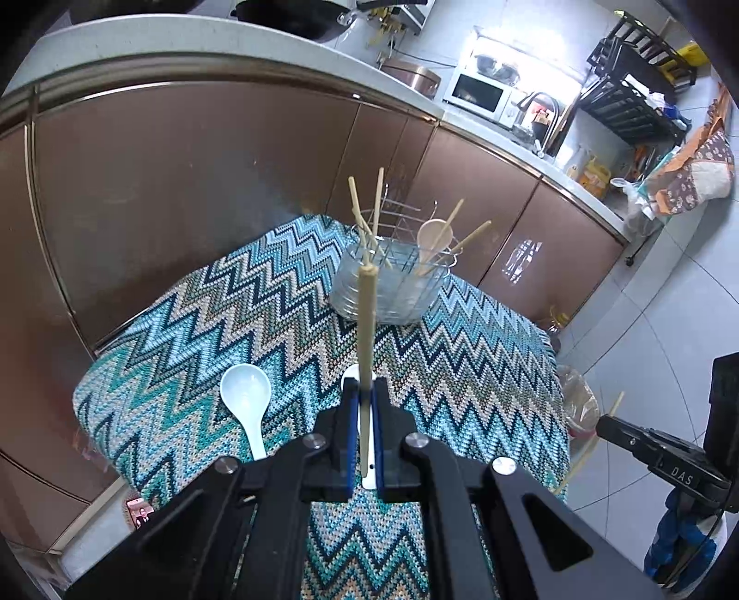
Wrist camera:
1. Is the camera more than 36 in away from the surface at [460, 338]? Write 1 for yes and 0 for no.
0
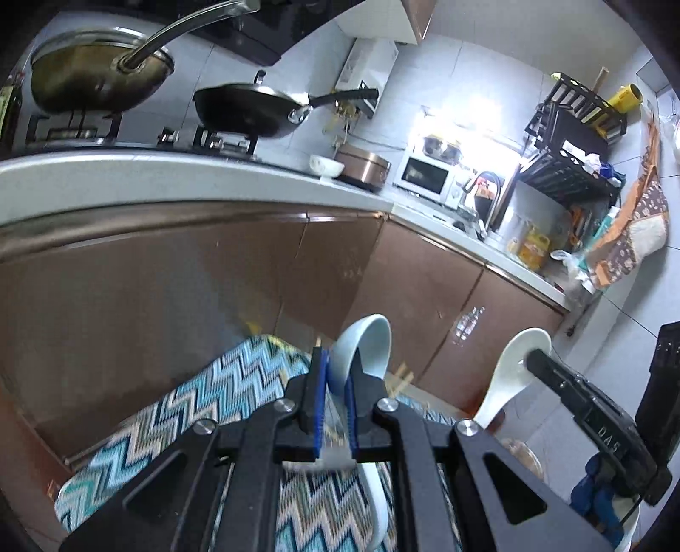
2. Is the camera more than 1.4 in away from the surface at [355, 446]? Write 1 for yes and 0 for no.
1
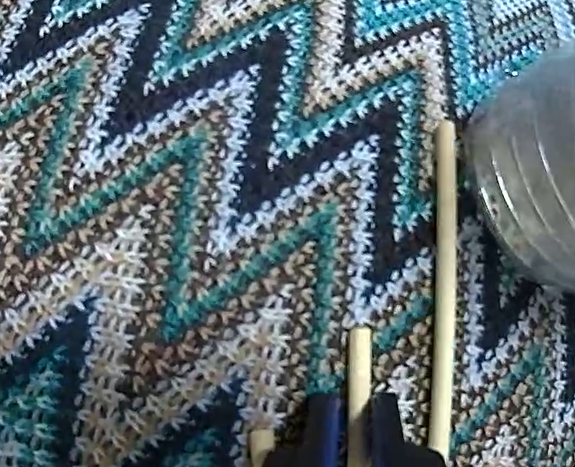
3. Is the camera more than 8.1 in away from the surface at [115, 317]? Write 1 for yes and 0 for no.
0
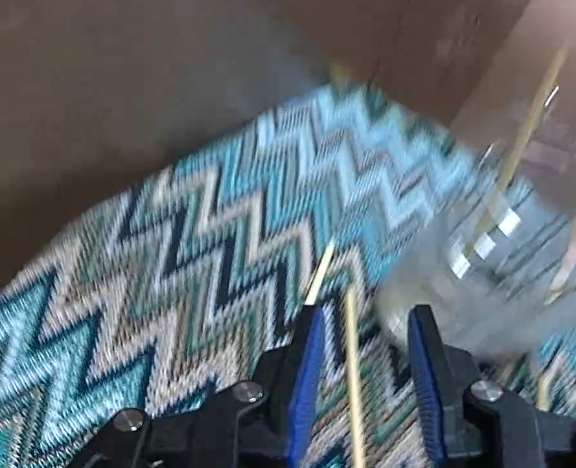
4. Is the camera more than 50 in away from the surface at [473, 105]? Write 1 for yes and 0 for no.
0
